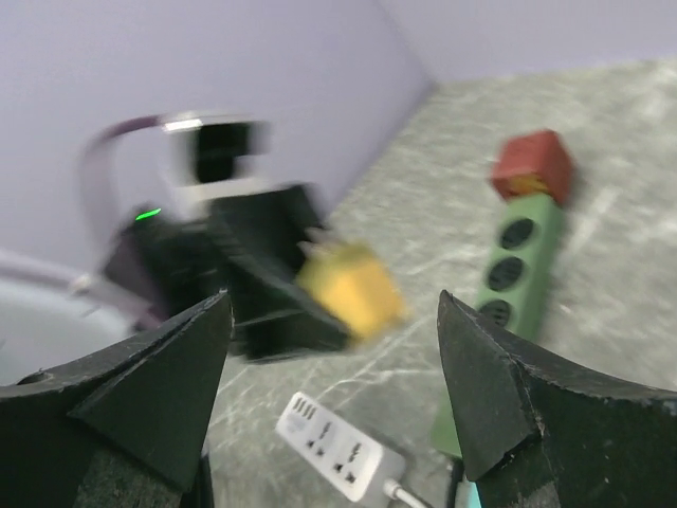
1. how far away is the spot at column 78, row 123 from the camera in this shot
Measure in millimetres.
Around 635 mm.
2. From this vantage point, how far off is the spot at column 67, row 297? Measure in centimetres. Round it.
Roughly 33 cm from the viewpoint.
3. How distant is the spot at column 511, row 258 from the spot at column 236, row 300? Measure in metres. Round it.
Straight line: 0.24 m.
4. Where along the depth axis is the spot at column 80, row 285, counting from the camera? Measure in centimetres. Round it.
34 cm, roughly.
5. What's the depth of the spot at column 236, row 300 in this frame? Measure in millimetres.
It's about 244 mm away.
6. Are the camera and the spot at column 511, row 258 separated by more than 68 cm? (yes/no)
No
